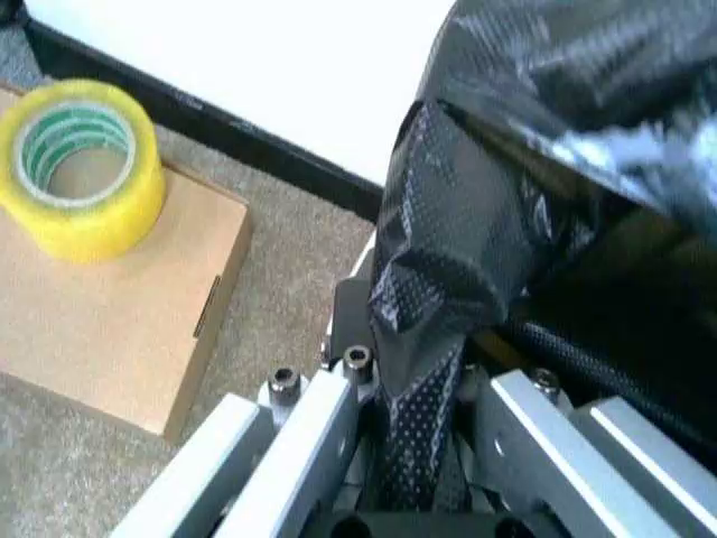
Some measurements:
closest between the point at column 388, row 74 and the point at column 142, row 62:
the point at column 388, row 74
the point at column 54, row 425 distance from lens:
312 millimetres
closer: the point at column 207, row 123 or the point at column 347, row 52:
the point at column 347, row 52
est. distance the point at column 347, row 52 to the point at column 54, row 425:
362 millimetres
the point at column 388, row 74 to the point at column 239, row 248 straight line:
202 millimetres
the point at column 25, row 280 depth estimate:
298 millimetres
